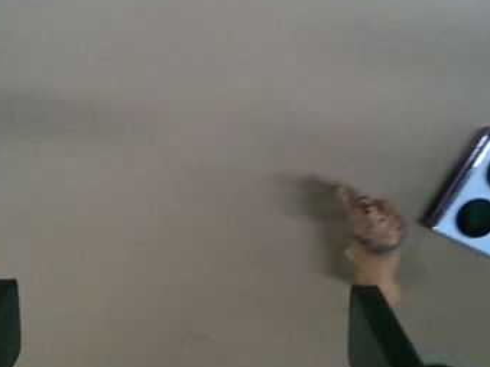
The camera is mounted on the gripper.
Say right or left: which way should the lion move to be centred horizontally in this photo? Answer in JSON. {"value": "left"}
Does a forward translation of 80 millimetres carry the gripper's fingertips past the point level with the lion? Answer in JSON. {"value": false}
